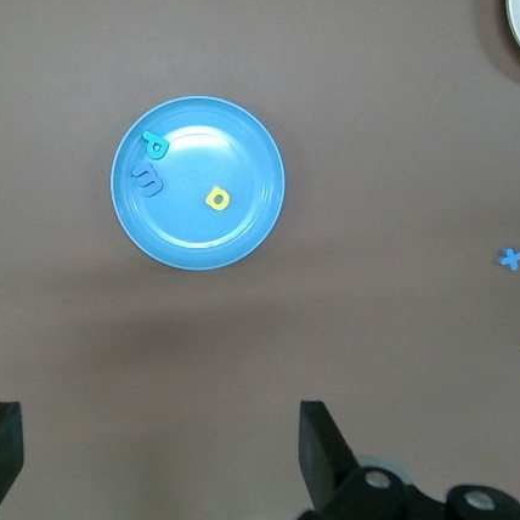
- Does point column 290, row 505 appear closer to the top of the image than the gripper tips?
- no
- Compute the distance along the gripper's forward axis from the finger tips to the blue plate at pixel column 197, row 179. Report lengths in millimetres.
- approx. 396 mm
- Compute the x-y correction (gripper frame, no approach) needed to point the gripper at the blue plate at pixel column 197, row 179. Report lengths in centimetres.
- right by 1.6 cm, up by 9.2 cm
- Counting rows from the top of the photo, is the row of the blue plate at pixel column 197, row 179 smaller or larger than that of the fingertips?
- smaller
